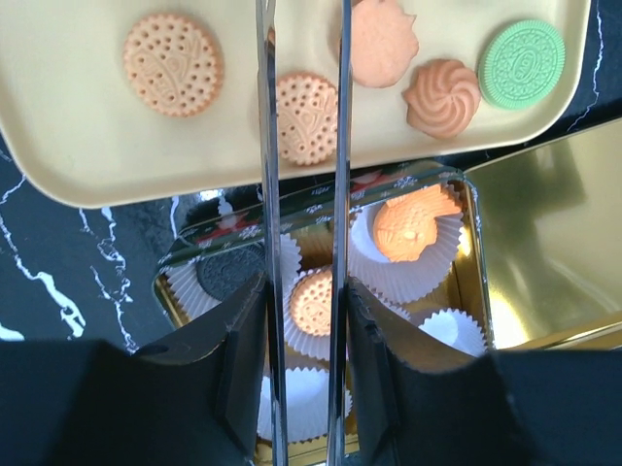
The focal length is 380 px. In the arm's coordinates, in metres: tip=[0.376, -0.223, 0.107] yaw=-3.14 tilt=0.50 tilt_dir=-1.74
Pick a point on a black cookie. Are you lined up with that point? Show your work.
Black cookie: pixel (228, 272)
Spot straight below the gripper: (297, 226)
Error right in the image ~ -0.041 m
Error up in the image ~ -0.031 m
Image right, in the arm's axes = (cos(yaw), sin(yaw)) = (cos(-3.14), sin(-3.14)) = (-1.000, -0.002)
Image up, in the arm's axes = (-sin(yaw), cos(yaw)) = (0.002, -1.000)
Move = error right * image right + error up * image up = -0.041 * (-1.000, -0.002) + (-0.031) * (0.002, -1.000) = (0.041, 0.031) m
Target = tip + move = (0.376, -0.223) + (0.041, 0.031) = (0.417, -0.192) m
Length of the move = sqrt(0.041**2 + 0.031**2) = 0.051 m
Lined up (within 0.02 m)? 0.051 >= 0.02, so no
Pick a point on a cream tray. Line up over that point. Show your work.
Cream tray: pixel (58, 126)
Spot straight below the gripper: (297, 226)
Error right in the image ~ -0.129 m
Error up in the image ~ 0.053 m
Image right, in the arm's axes = (cos(yaw), sin(yaw)) = (cos(-3.14), sin(-3.14)) = (-1.000, -0.002)
Image up, in the arm's axes = (-sin(yaw), cos(yaw)) = (0.002, -1.000)
Move = error right * image right + error up * image up = -0.129 * (-1.000, -0.002) + 0.053 * (0.002, -1.000) = (0.129, -0.053) m
Target = tip + move = (0.376, -0.223) + (0.129, -0.053) = (0.505, -0.276) m
Length of the move = sqrt(0.129**2 + (-0.053)**2) = 0.139 m
Already lined up (within 0.02 m)? 0.139 >= 0.02, so no
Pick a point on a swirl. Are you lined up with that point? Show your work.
Swirl: pixel (442, 97)
Spot straight below the gripper: (297, 226)
Error right in the image ~ 0.078 m
Error up in the image ~ 0.070 m
Image right, in the arm's axes = (cos(yaw), sin(yaw)) = (cos(-3.14), sin(-3.14)) = (-1.000, -0.002)
Image up, in the arm's axes = (-sin(yaw), cos(yaw)) = (0.002, -1.000)
Move = error right * image right + error up * image up = 0.078 * (-1.000, -0.002) + 0.070 * (0.002, -1.000) = (-0.078, -0.070) m
Target = tip + move = (0.376, -0.223) + (-0.078, -0.070) = (0.298, -0.293) m
Length of the move = sqrt((-0.078)**2 + (-0.070)**2) = 0.105 m
Lined up (within 0.02 m)? 0.105 >= 0.02, so no
